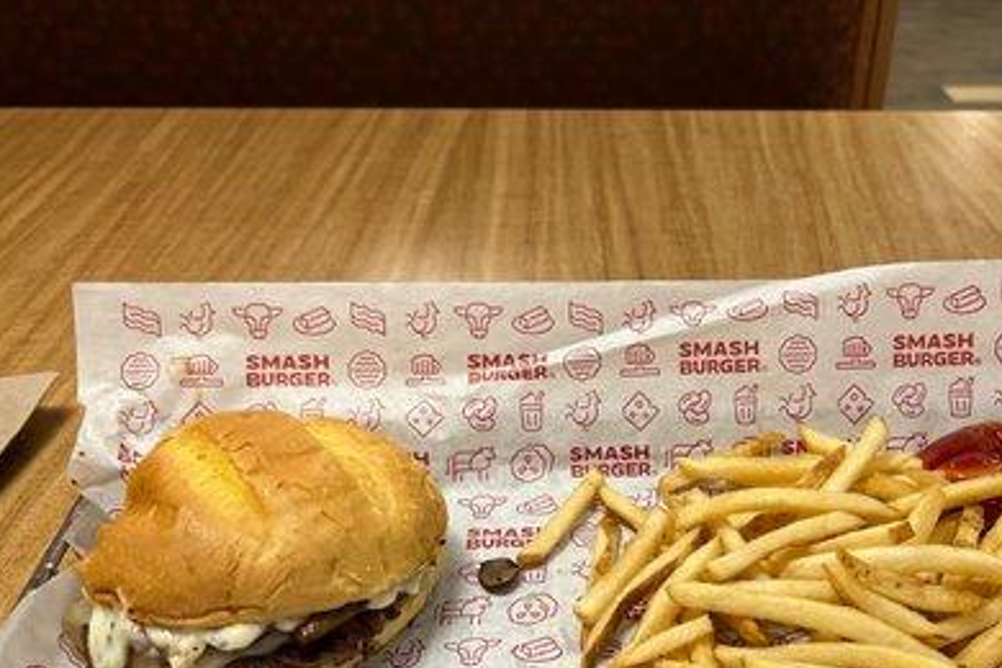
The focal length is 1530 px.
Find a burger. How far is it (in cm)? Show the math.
Pixel: (258, 558)
Edges: (68, 633), (438, 489)
Apparent span = sqrt((438 - 68)**2 + (633 - 489)**2) = 397 px
Real span ~ 12.3 cm
Distance from the camera = focal length * real span / apparent span = 1530 * 12.3 / 397 = 47.4 cm
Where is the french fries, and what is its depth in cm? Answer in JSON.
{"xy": [849, 599], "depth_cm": 46.1}
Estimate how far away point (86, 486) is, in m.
0.548
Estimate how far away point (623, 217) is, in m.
0.763
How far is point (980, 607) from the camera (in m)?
0.475
